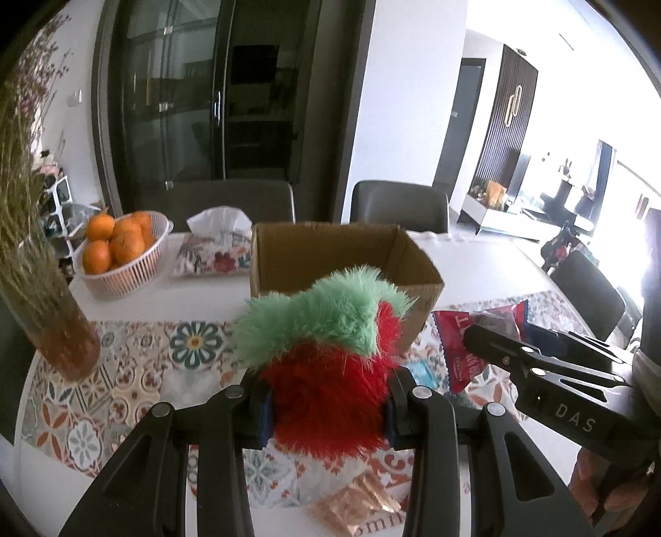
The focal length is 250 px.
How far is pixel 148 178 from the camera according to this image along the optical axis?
121.0cm

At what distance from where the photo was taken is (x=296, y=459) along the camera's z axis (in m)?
0.251

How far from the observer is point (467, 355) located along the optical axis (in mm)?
141

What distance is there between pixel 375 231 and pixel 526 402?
0.346m

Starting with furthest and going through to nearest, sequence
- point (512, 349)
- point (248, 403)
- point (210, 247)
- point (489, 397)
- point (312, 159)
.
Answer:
1. point (312, 159)
2. point (210, 247)
3. point (489, 397)
4. point (512, 349)
5. point (248, 403)

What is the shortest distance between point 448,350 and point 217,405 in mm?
138

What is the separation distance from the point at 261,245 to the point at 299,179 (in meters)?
1.365

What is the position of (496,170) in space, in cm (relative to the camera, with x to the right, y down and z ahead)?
(196.1, -128.0, 226.9)

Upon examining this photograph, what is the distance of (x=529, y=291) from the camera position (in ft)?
1.895

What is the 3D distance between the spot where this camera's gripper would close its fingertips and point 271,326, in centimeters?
5.1

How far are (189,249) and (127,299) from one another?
0.171 metres

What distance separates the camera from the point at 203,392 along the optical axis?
0.298m

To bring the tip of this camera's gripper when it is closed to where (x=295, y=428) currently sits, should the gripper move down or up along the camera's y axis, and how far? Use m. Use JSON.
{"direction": "down", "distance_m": 0.018}

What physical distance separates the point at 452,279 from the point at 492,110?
258.2 centimetres

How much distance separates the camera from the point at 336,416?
0.253ft

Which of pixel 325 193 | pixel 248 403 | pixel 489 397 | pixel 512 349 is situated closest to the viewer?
pixel 248 403

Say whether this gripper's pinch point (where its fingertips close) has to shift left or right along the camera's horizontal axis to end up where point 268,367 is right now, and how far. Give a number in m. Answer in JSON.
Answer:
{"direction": "left", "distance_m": 0.021}

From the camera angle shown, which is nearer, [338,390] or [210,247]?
[338,390]

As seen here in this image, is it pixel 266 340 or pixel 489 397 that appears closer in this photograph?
pixel 266 340

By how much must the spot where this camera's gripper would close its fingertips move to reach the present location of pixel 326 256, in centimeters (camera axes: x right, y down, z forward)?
(-0.1, -7.4, 27.5)

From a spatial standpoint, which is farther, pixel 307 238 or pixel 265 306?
pixel 307 238

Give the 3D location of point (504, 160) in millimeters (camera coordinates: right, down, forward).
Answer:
(2054, -1402, 2179)

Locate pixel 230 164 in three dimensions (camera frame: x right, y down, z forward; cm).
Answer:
(-62.4, -75.1, 143.3)

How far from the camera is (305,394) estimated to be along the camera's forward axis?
0.259 feet

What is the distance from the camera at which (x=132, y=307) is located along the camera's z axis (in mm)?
380

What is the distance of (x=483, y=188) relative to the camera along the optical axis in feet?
7.657

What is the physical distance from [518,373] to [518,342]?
0.024 m
